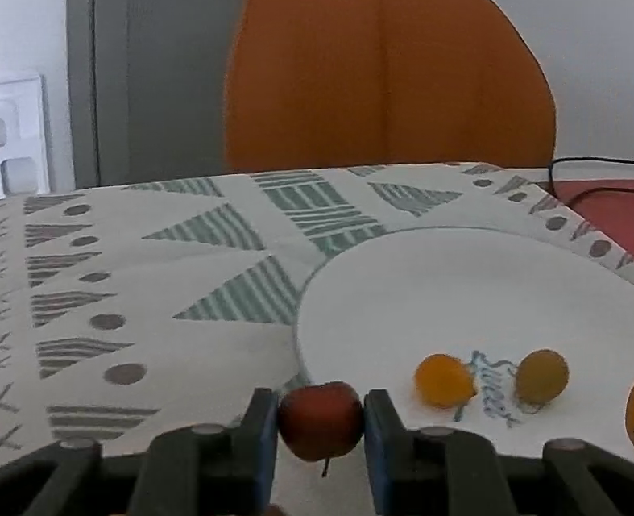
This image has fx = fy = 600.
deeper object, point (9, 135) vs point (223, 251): point (9, 135)
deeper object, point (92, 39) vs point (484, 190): point (92, 39)
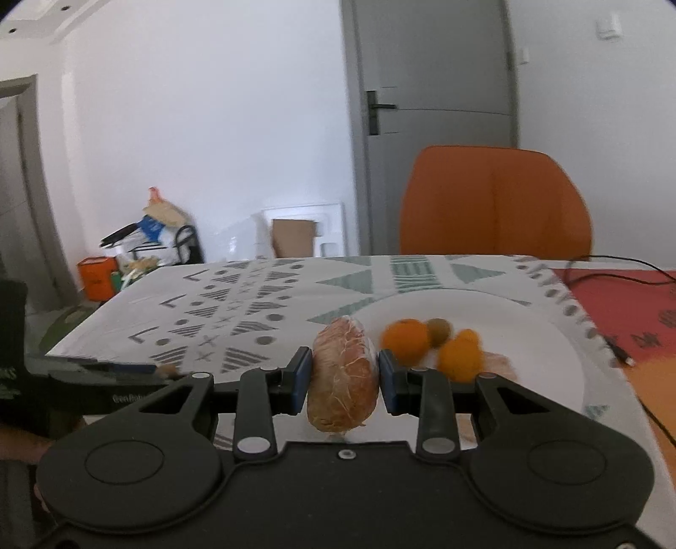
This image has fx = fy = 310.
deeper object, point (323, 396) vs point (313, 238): point (313, 238)
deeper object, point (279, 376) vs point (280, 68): point (280, 68)
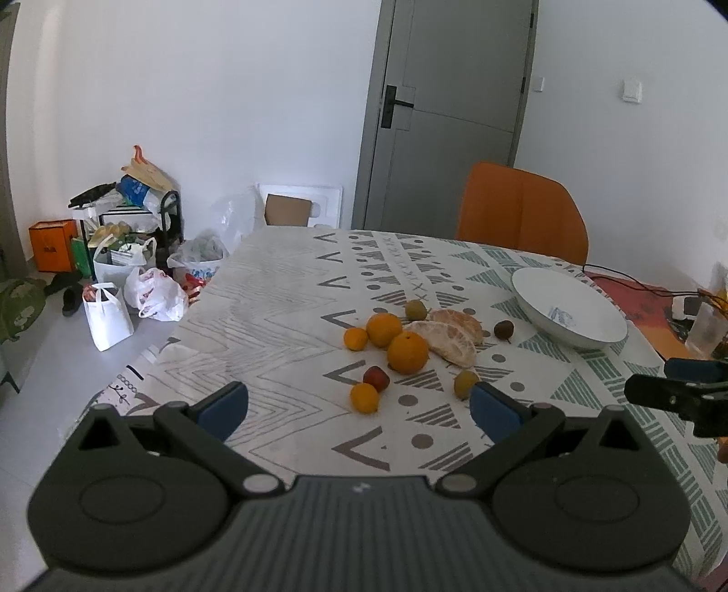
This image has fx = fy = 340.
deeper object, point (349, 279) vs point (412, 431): point (349, 279)
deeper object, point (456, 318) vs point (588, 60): point (588, 60)
